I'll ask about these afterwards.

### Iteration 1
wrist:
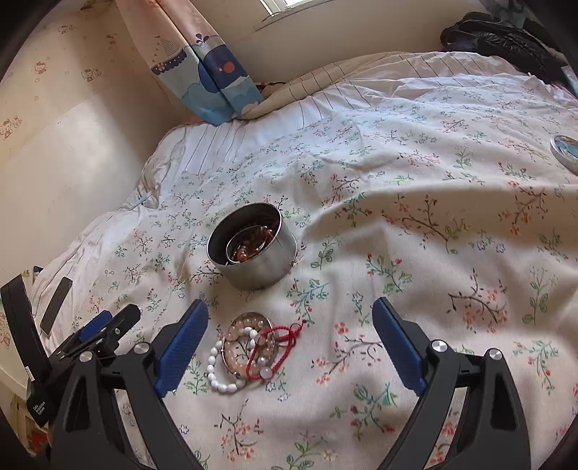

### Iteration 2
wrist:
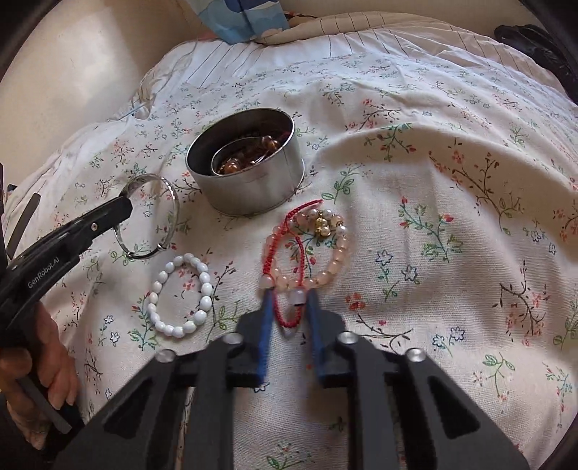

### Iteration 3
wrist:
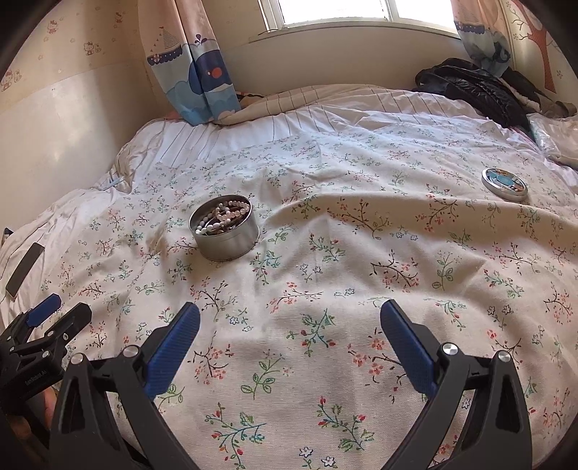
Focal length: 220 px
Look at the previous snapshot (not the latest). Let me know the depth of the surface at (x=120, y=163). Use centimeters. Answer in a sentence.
That's 32.3 centimeters.
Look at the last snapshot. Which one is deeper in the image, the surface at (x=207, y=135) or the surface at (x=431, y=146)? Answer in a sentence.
I think the surface at (x=207, y=135).
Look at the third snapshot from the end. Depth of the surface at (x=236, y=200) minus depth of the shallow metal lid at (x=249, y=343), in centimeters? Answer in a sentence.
That's about 17.6 centimeters.
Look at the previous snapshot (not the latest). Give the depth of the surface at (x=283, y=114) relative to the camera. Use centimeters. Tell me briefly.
Maybe 17.4 centimeters.
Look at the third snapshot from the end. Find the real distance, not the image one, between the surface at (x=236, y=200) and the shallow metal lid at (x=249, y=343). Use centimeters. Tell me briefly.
Somewhere around 24.7 centimeters.
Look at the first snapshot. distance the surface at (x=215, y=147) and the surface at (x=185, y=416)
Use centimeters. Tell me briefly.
roughly 80.6 centimeters
